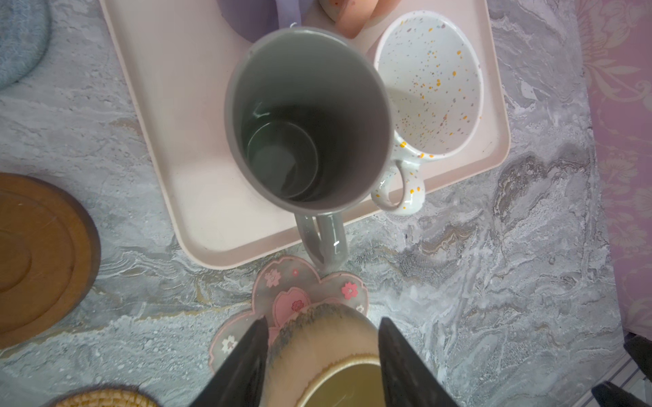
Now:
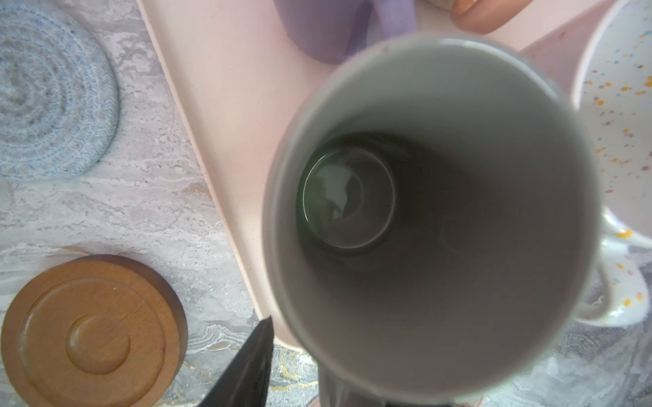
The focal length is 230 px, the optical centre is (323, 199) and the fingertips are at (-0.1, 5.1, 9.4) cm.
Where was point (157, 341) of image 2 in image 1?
[65, 260]
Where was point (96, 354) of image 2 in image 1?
out of view
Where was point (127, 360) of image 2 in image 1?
[25, 279]
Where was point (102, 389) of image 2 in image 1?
out of view
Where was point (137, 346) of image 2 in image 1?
[39, 265]
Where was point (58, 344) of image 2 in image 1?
out of view
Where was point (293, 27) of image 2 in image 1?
[226, 12]
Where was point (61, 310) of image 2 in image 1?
out of view
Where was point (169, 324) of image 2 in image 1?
[82, 242]
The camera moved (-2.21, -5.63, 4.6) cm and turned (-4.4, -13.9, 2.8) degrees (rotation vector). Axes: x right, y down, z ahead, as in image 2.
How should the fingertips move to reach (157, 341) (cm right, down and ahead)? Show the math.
Same point in image 1: (65, 260)
Lens distortion: small
Corrected for the turn = (65, 260) rotated by (4.4, 13.9, -2.8) degrees = (170, 240)
Disparity in y = 240 - 341 = -101 px
Pixels from centre = 240 - 199 = 41 px
Depth = (focal length * move down - pixels from centre * move ahead) / disparity = (230 * (-5.63) - 41 * 4.6) / (-101) = (-1294.9 - 188.6) / (-101) = -1483.5 / (-101) = 14.7 cm
Right of the camera ~ -10.7 cm
Down from the camera ~ 8.5 cm
From the fingertips = (right, down, depth) - fingertips = (-10.7, 8.5, 14.7) - (-0.1, 5.1, 9.4) = (-10.6, 3.4, 5.3) cm
Would closing now pinch that exact spot? no
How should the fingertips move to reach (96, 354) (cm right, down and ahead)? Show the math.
Same point in image 1: out of view, so can't triangulate
Depth ~ 15.4 cm
Right of the camera ~ -15.3 cm
Down from the camera ~ 9.8 cm
From the fingertips = (right, down, depth) - fingertips = (-15.3, 9.8, 15.4) - (-0.1, 5.1, 9.4) = (-15.2, 4.7, 6.0) cm
Would closing now pinch that exact spot? no
